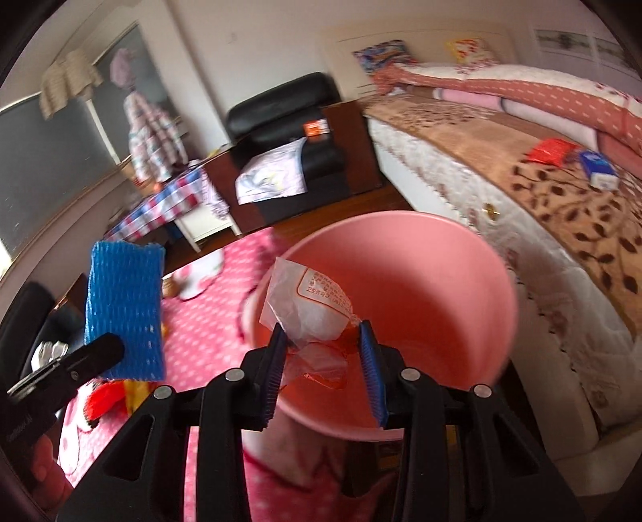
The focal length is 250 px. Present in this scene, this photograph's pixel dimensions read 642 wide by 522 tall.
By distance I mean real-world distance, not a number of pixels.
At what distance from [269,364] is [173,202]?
1595mm

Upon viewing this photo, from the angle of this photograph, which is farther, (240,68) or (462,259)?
(240,68)

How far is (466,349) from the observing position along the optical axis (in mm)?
241

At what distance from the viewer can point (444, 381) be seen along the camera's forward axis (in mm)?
267

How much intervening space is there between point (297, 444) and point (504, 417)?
0.180 metres

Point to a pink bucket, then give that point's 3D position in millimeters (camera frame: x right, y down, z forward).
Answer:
[441, 297], at (145, 40, 276)

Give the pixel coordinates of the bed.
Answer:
[541, 200]

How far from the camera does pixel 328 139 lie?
1.256m

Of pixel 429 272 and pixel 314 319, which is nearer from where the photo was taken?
pixel 314 319

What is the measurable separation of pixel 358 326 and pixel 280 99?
1.797 meters

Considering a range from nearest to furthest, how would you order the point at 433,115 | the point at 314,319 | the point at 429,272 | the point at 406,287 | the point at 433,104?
the point at 314,319 → the point at 429,272 → the point at 406,287 → the point at 433,115 → the point at 433,104

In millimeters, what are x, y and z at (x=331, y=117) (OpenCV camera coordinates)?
(48, -739, 1085)

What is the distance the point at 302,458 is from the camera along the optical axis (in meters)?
0.166

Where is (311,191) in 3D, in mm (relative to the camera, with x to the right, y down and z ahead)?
(-61, -406, 1337)

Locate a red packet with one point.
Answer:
(551,151)

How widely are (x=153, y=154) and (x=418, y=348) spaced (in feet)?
6.090

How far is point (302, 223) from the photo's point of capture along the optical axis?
1.364m

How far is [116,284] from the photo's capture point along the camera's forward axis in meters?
0.114

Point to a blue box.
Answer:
[598,168]

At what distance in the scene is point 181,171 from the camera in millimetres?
1531

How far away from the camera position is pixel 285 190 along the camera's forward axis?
1277 millimetres
